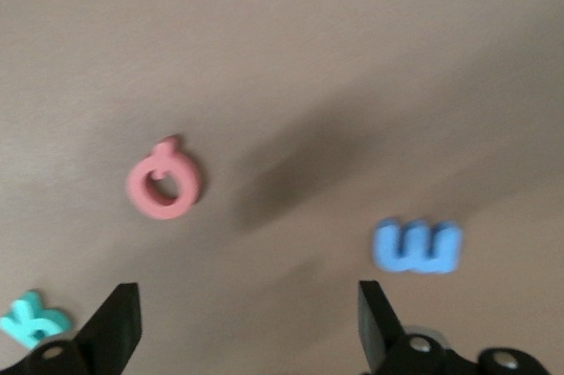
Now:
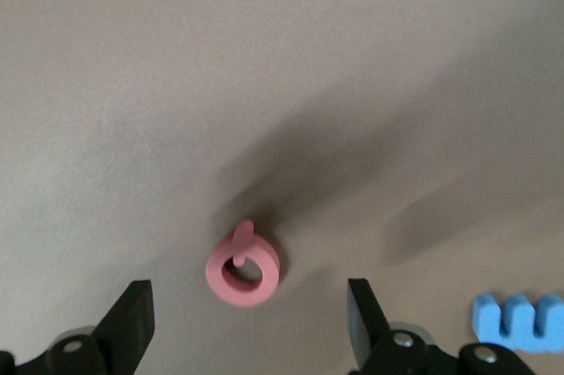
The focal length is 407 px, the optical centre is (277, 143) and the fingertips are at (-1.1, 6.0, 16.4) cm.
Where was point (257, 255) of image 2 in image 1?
[178, 171]
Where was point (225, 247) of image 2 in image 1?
[149, 161]
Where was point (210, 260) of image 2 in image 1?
[133, 173]
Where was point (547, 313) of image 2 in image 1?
[441, 236]
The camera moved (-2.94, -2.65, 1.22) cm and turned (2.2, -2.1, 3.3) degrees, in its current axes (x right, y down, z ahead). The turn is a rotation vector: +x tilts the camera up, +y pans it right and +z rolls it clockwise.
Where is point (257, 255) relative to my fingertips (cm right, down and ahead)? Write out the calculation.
Match in image 1: (178, 171)
Lens distortion: small
Without the rotation = (178, 171) rotated by (-2.2, 2.1, -3.3) degrees = (196, 192)
Disparity in y = 192 - 255 = -63 px
Pixels from centre = 192 - 143 = 49 px
Depth = (focal length × move down - pixels from centre × move ahead) / disparity = (407 × (-2.65) - 49 × 1.22) / (-63) = (-1078.55 - 59.78) / (-63) = -1138.33 / (-63) = 18.1 cm
Right of the camera = (x - centre x) × depth / focal length = (257 - 277) × 18.1 / 407 = -0.9 cm
Down from the camera = (y - centre y) × depth / focal length = (255 - 143) × 18.1 / 407 = 5.0 cm
Offset = (right, down, depth) - fingertips = (-0.9, 5.0, 18.1) - (-1.1, 6.0, 16.4) = (0.2, -1.0, 1.7) cm
Between the fingers? no
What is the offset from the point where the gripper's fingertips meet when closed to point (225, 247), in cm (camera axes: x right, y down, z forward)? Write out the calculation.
Match in image 1: (149, 161)
Lens distortion: small
Without the rotation = (149, 161) rotated by (-2.2, 2.1, -3.3) degrees = (167, 183)
Disparity in y = 183 - 247 = -64 px
Pixels from centre = 183 - 143 = 40 px
Depth = (focal length × move down - pixels from centre × move ahead) / disparity = (407 × (-2.65) - 40 × 1.22) / (-64) = (-1078.55 - 48.8) / (-64) = -1127.35 / (-64) = 17.6 cm
Right of the camera = (x - centre x) × depth / focal length = (225 - 277) × 17.6 / 407 = -2.2 cm
Down from the camera = (y - centre y) × depth / focal length = (247 - 143) × 17.6 / 407 = 4.5 cm
Offset = (right, down, depth) - fingertips = (-2.2, 4.5, 17.6) - (-1.1, 6.0, 16.4) = (-1.1, -1.5, 1.2) cm
Between the fingers? maybe
